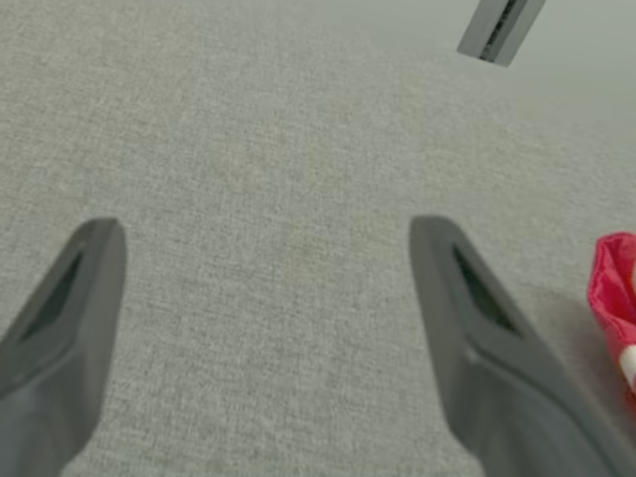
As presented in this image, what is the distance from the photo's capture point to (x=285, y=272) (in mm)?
236

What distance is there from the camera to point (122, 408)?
18.4 centimetres

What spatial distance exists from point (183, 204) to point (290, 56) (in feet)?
0.496

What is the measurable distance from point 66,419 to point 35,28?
10.87 inches

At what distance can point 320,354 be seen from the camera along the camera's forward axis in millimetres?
216

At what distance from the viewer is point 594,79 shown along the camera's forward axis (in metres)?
0.841

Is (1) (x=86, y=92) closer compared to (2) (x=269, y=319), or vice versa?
(2) (x=269, y=319)

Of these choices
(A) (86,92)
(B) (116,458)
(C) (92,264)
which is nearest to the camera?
(C) (92,264)

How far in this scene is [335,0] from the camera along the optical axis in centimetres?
77.8

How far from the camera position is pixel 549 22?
0.799 meters

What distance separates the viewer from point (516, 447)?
72 millimetres

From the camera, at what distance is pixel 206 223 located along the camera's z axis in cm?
24.2

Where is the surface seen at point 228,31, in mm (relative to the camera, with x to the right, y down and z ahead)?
(-47, -109, 370)

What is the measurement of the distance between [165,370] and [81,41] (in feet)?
0.603

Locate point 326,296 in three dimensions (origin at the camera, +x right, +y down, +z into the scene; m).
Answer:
(0.002, 0.018, 0.234)

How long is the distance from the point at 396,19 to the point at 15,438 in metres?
0.775

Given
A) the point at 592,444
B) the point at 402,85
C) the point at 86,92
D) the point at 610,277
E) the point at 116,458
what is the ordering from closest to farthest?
the point at 592,444 < the point at 116,458 < the point at 610,277 < the point at 86,92 < the point at 402,85

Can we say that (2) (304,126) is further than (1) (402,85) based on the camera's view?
No

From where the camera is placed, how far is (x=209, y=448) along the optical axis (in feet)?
0.603

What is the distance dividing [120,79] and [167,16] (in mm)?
83

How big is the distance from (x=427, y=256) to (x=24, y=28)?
0.894ft

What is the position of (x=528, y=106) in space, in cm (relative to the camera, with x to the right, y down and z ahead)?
(12.0, -7.6, 41.2)
